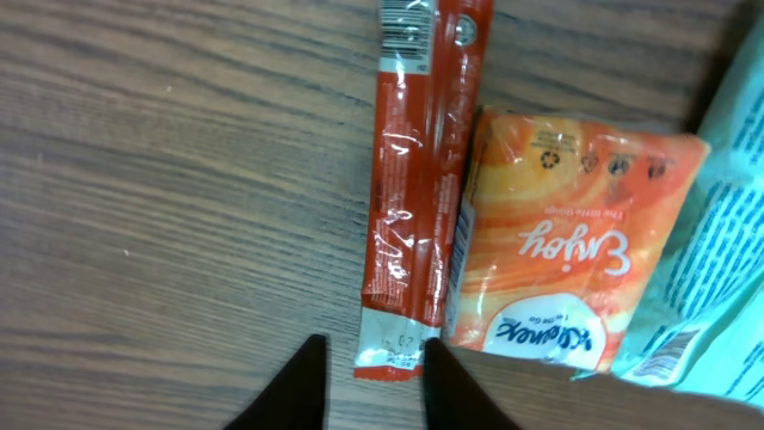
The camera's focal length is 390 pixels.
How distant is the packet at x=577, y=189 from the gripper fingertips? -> roughly 65 mm
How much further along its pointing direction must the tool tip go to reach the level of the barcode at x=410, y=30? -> roughly 30 mm
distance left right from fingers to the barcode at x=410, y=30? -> right 7 mm
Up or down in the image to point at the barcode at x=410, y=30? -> up
